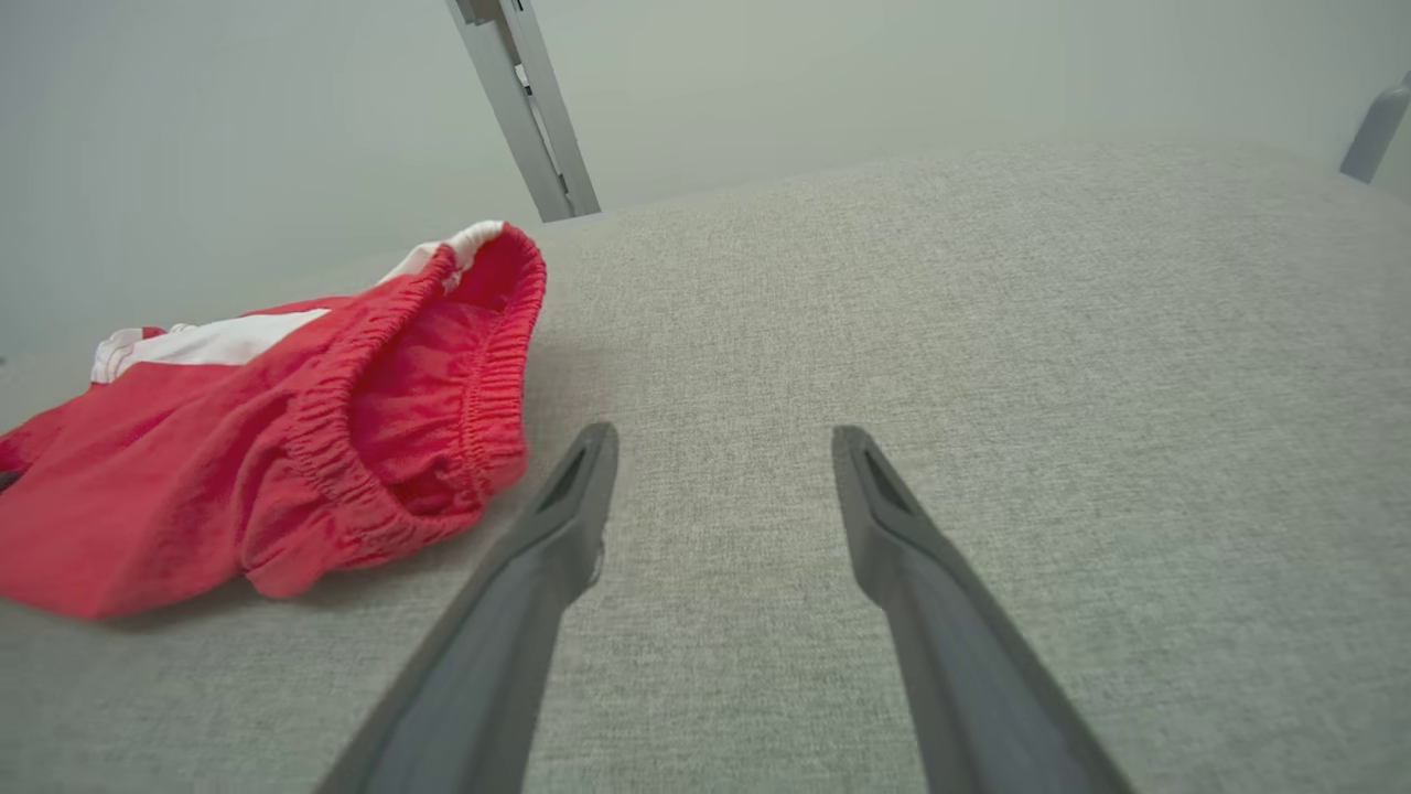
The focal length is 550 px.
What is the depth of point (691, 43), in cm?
54.8
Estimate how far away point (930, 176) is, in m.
0.310
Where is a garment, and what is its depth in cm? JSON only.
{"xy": [299, 452], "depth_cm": 14.0}
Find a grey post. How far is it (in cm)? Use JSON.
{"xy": [523, 104], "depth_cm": 59.1}
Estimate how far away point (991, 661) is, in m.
0.063
